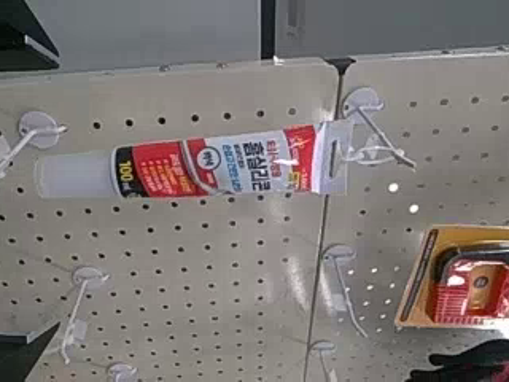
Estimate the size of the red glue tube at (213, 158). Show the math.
True size ≈ 20.4 cm
Endpoints: (36, 163), (345, 156)
Apparent size = sqrt((345 - 36)^2 + (163 - 156)^2) = 309 px
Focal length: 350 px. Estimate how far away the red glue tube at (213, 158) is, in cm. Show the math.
Distance = focal length * true size / apparent size = 350 * 20.4 / 309 = 23.1 cm
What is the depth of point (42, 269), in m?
0.378
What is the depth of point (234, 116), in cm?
30.7
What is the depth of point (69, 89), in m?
0.287
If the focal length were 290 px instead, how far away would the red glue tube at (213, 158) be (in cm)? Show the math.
Distance = focal length * true size / apparent size = 290 * 20.4 / 309 = 19.1 cm
